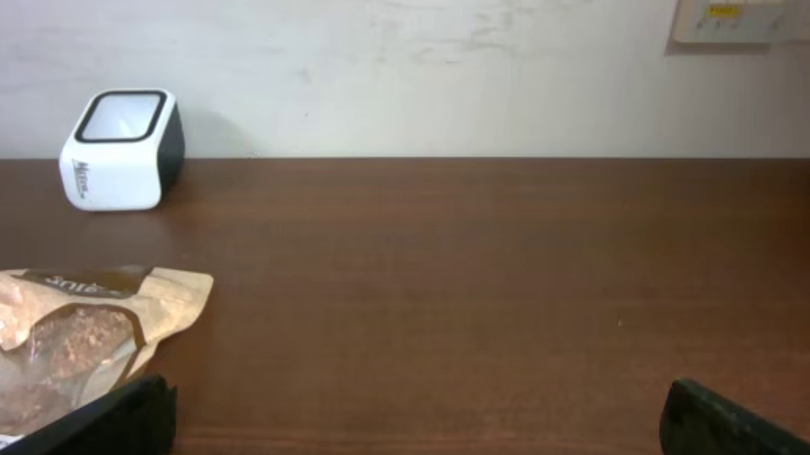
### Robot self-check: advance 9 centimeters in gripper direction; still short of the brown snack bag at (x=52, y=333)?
yes

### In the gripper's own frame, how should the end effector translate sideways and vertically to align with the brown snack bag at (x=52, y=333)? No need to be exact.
Go 22 centimeters left and 12 centimeters down.

